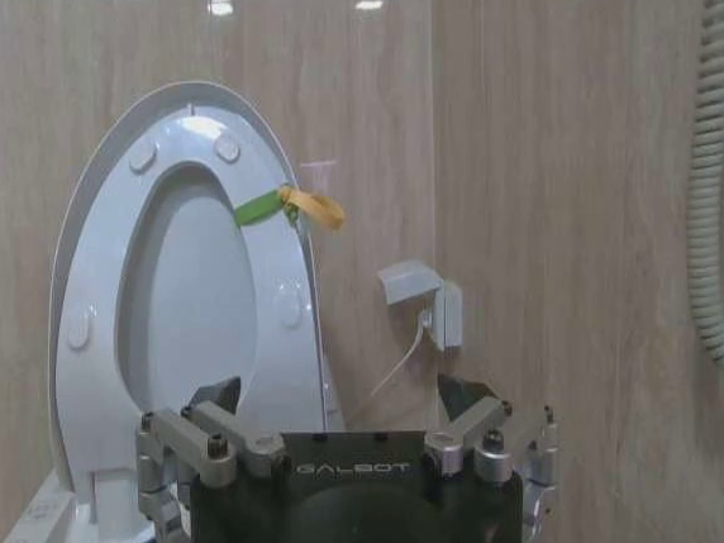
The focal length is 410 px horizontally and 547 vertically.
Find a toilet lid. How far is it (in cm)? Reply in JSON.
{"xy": [176, 300], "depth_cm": 63.3}
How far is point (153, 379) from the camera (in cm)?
62.1
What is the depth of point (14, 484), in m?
0.89
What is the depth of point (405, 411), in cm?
96.5
